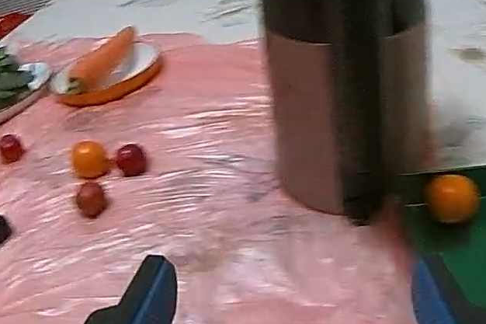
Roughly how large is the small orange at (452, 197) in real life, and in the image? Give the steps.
Actual size ≈ 3.7 cm
Endpoints: (452, 174), (452, 223)
Size in the image = 223 - 174 = 49 px
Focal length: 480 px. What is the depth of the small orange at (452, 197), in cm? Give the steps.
Distance = focal length · actual size / size in the image = 480 · 3.7 / 49 = 36.2 cm
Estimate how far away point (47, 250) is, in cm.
37.0
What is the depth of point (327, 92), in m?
0.344
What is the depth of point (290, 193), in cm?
42.1
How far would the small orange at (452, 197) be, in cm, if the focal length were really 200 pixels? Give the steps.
Distance = focal length · actual size / size in the image = 200 · 3.7 / 49 = 15.1 cm
